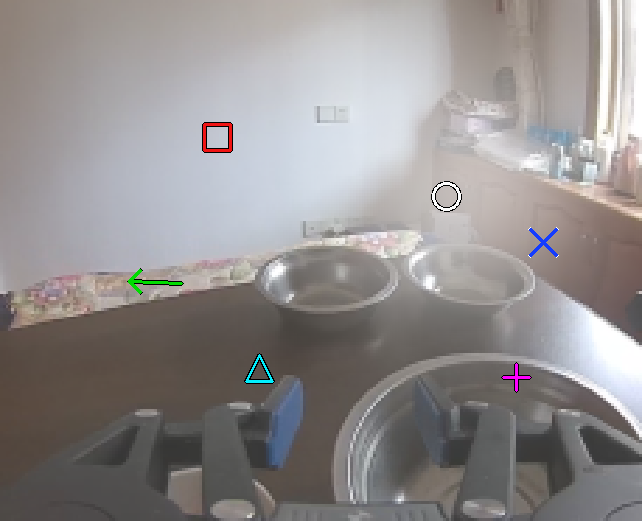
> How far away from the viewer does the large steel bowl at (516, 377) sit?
20.8 centimeters
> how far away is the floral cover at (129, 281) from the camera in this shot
124.4 centimeters
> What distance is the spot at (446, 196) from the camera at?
208.6 centimeters
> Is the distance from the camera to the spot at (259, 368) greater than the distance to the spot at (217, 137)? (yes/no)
No
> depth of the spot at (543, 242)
146.4 centimeters
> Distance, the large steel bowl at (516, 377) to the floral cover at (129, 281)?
125.8 centimeters
